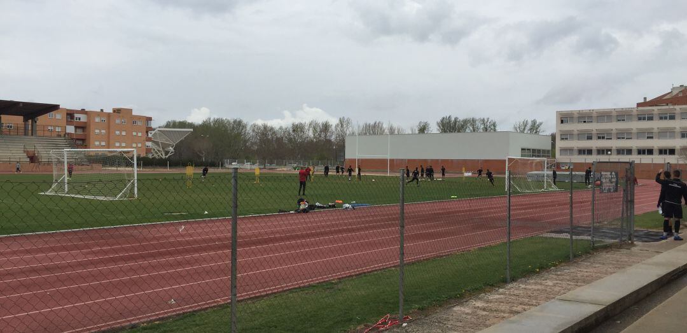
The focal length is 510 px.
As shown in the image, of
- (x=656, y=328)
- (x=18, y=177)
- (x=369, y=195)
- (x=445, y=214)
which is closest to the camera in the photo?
(x=656, y=328)

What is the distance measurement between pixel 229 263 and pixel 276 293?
9.30 ft

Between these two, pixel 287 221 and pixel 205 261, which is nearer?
pixel 205 261

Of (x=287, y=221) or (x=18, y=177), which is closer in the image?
(x=287, y=221)

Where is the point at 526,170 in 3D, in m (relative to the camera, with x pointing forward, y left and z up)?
(57.12, -20.54, -0.43)

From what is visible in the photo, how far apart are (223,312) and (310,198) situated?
66.7ft

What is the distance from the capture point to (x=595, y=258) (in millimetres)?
10789

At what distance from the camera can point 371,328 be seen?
20.1 ft

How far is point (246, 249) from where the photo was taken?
1184 centimetres

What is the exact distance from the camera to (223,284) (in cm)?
880

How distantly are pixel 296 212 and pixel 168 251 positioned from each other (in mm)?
8644

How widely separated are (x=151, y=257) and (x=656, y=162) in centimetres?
8203

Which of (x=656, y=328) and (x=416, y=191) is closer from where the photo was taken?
(x=656, y=328)

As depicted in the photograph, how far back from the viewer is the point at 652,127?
77.4 metres

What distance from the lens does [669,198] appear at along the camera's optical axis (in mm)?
13648

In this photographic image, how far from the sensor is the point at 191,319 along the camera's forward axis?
6.58 metres

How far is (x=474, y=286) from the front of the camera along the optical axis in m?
8.27

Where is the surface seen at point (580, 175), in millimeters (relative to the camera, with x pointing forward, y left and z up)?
(55938, -26054, -979)

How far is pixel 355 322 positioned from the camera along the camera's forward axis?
20.9ft

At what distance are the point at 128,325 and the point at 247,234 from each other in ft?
25.5

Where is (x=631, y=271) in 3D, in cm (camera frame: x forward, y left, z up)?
(913, -518, -188)

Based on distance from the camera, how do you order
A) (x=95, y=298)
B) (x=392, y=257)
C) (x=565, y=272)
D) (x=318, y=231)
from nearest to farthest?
(x=95, y=298)
(x=565, y=272)
(x=392, y=257)
(x=318, y=231)

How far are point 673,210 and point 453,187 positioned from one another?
1015 inches
